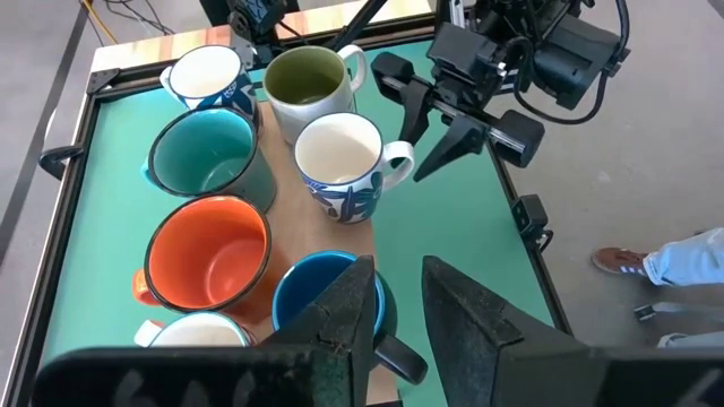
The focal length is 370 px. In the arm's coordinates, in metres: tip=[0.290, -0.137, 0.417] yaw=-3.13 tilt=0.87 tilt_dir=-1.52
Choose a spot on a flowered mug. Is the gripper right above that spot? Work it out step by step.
Flowered mug: pixel (343, 156)
Where the gripper would land: (392, 358)
Gap right in the image ≈ -0.040 m
Gap up in the image ≈ 0.176 m
Image right, in the arm's axes = (cos(yaw), sin(yaw)) = (cos(-3.13), sin(-3.13)) = (-1.000, -0.012)
Image up, in the arm's axes = (-sin(yaw), cos(yaw)) = (0.012, -1.000)
Move = gap right × image right + gap up × image up = -0.040 × (-1.000, -0.012) + 0.176 × (0.012, -1.000) = (0.042, -0.176) m
New position = tip + move = (0.290, -0.137) + (0.042, -0.176) = (0.332, -0.313) m
Length of the move = √(0.042² + (-0.176)²) = 0.181 m
Lined up (within 0.02 m)? 0.181 ≥ 0.02, so no
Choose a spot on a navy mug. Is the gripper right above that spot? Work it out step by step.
Navy mug: pixel (315, 271)
Where the gripper would land: (392, 358)
Gap right in the image ≈ -0.062 m
Gap up in the image ≈ 0.069 m
Image right, in the arm's axes = (cos(yaw), sin(yaw)) = (cos(-3.13), sin(-3.13)) = (-1.000, -0.012)
Image up, in the arm's axes = (-sin(yaw), cos(yaw)) = (0.012, -1.000)
Move = gap right × image right + gap up × image up = -0.062 × (-1.000, -0.012) + 0.069 × (0.012, -1.000) = (0.063, -0.068) m
New position = tip + move = (0.290, -0.137) + (0.063, -0.068) = (0.353, -0.205) m
Length of the move = √(0.063² + (-0.068)²) = 0.093 m
Lined up (within 0.02 m)? 0.093 ≥ 0.02, so no
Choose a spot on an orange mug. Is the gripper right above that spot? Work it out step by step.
Orange mug: pixel (215, 267)
Where the gripper would land: (392, 358)
Gap right in the image ≈ -0.187 m
Gap up in the image ≈ 0.103 m
Image right, in the arm's axes = (cos(yaw), sin(yaw)) = (cos(-3.13), sin(-3.13)) = (-1.000, -0.012)
Image up, in the arm's axes = (-sin(yaw), cos(yaw)) = (0.012, -1.000)
Move = gap right × image right + gap up × image up = -0.187 × (-1.000, -0.012) + 0.103 × (0.012, -1.000) = (0.188, -0.101) m
New position = tip + move = (0.290, -0.137) + (0.188, -0.101) = (0.478, -0.238) m
Length of the move = √(0.188² + (-0.101)²) = 0.213 m
Lined up (within 0.02 m)? 0.213 ≥ 0.02, so no
